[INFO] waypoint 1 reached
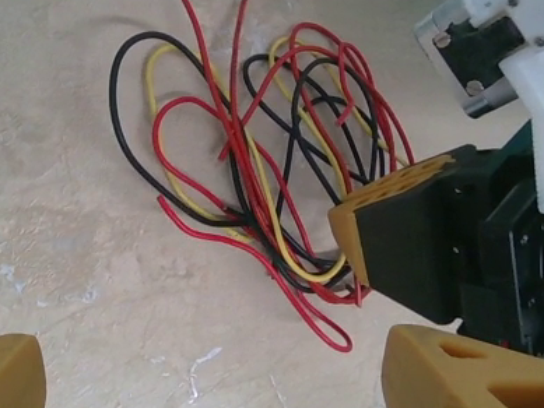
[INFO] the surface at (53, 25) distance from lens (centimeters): 23.7
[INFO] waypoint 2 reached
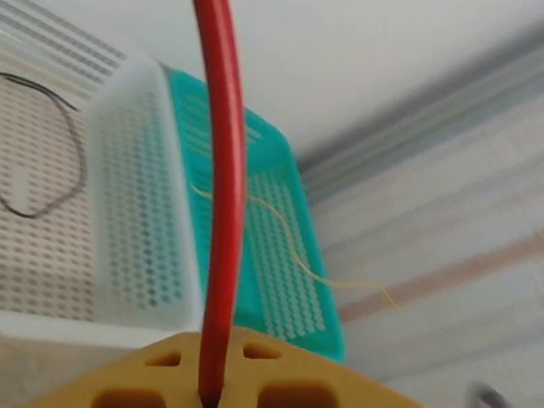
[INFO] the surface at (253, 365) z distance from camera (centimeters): 7.9
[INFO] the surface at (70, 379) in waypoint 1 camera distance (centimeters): 23.0
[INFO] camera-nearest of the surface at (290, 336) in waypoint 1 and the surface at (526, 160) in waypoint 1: surface at (526, 160) in waypoint 1
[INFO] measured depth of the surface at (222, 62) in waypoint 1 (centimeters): 29.3
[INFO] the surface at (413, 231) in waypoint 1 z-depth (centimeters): 21.8
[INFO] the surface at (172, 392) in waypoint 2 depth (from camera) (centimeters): 7.2
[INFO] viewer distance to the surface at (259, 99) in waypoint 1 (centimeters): 29.4
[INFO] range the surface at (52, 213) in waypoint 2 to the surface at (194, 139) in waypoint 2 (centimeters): 27.7
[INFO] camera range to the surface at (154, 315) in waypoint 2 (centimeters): 51.5
